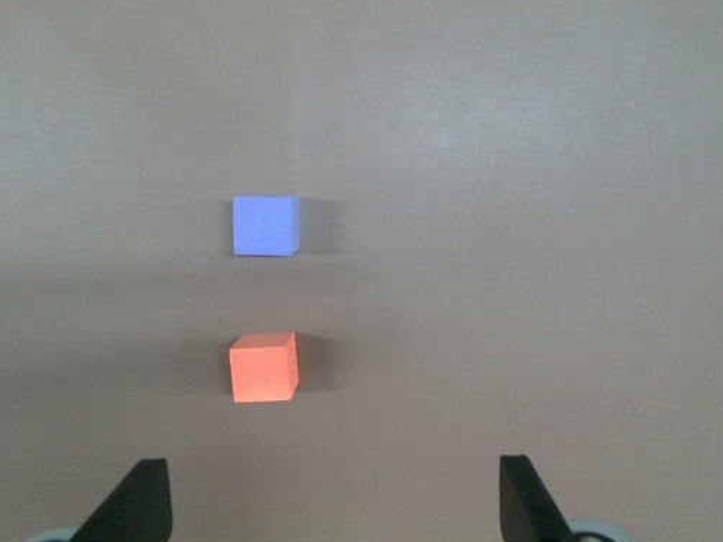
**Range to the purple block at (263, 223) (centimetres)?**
57.2 centimetres

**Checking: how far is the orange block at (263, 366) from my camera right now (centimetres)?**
60.7 centimetres

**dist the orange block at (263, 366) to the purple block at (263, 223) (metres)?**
0.156 metres

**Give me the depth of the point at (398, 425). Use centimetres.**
66.9 centimetres

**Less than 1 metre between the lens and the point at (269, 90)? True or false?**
true

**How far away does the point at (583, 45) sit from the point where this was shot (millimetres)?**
587 millimetres

